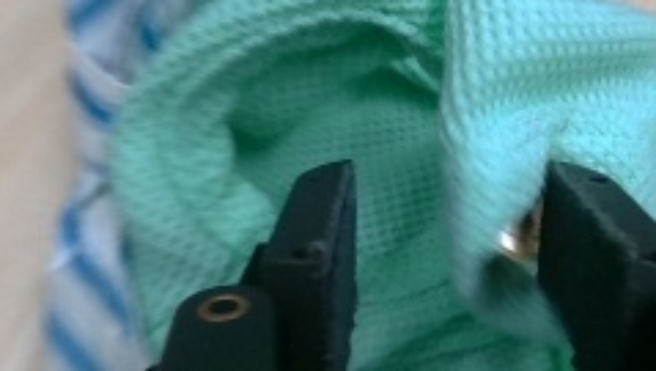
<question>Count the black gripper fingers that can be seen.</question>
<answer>There are two black gripper fingers.</answer>
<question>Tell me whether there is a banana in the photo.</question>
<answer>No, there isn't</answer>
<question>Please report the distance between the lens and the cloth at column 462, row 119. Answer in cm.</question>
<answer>Approximately 8.8 cm.</answer>
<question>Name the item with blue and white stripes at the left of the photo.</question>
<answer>Striped fabric</answer>
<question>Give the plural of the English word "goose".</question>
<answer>Geese</answer>
